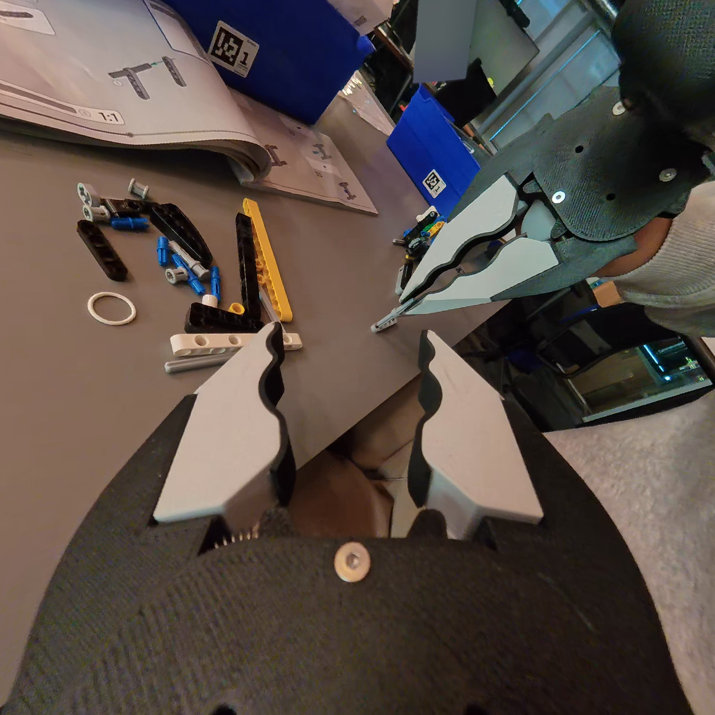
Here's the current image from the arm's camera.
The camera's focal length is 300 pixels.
How far into the scene is pixel (233, 387), counting from the camera?
Answer:
94 mm or so.
i need the depth for pixel (512, 348)
Answer:
2042 mm from the camera.
Find the depth of pixel (207, 313).
Answer:
It's about 151 mm away.
Between pixel (14, 31) and pixel (67, 238), which is further from where the shot was taken?
Answer:
My answer is pixel (14, 31).
Using depth, how far is pixel (369, 255) from pixel (67, 238)?
Answer:
Around 240 mm, point to point.
